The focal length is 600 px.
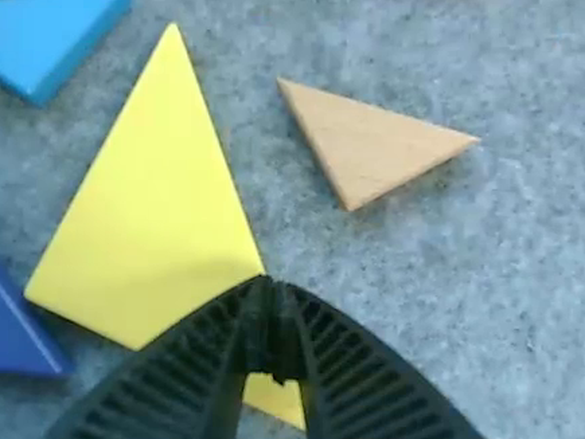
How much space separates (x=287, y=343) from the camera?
112 mm

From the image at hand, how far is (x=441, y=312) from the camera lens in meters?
0.14

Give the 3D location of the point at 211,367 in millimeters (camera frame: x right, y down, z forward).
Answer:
(-13, 24, 101)

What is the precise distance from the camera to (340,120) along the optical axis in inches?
5.21

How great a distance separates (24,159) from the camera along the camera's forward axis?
0.14 m

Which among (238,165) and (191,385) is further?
(238,165)

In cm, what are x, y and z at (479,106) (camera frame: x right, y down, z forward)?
(4.5, -2.7, 14.3)

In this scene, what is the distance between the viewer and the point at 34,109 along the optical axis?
0.14 meters

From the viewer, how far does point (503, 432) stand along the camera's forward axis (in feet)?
0.45

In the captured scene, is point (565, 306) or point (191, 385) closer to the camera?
point (191, 385)

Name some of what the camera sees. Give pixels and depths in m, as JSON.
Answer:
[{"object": "yellow triangle", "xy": [153, 222], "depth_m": 0.132}, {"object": "plain wood triangle", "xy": [369, 142], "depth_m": 0.132}]

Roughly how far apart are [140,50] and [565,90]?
0.337 feet

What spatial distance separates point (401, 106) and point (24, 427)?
0.11 m

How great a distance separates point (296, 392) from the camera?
129 mm

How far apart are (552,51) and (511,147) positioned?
1.04 inches

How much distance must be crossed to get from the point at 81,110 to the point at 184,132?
0.03m

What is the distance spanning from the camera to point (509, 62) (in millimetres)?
144
